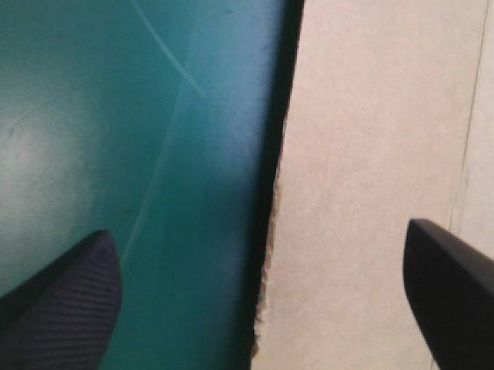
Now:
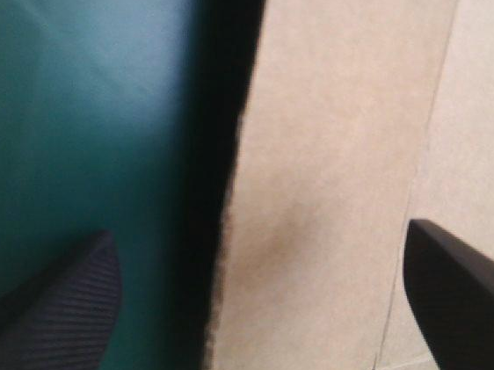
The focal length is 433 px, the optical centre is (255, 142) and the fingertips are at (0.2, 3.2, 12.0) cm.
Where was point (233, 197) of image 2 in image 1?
[279, 172]
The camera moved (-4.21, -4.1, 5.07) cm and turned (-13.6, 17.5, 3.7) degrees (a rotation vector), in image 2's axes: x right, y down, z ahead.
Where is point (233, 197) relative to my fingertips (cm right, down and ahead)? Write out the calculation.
In image 1: (279, 172)
Lens distortion: small
Without the rotation = (279, 172) rotated by (13.6, -17.5, -3.7) degrees = (142, 70)
Shift in y = 70 − 197 = -127 px
Pixels from centre = 70 − 142 = -72 px
Depth = (focal length × move down − pixels from centre × move ahead) ÷ shift = (433 × (-4.1) − (-72) × 5.07) ÷ (-127) = (-1775.3 − (-365.04)) ÷ (-127) = -1410.26 ÷ (-127) = 11.1 cm
Right of the camera = (x − centre x) × depth ÷ focal length = (233 − 255) × 11.1 ÷ 433 = -0.6 cm
Down from the camera = (y − centre y) × depth ÷ focal length = (197 − 142) × 11.1 ÷ 433 = 1.4 cm
From the fingertips = (right, down, depth) − fingertips = (-0.6, 1.4, 11.1) − (0.2, 3.2, 12.0) = (-0.8, -1.8, -0.9) cm
Would closing now pinch that exact spot? no
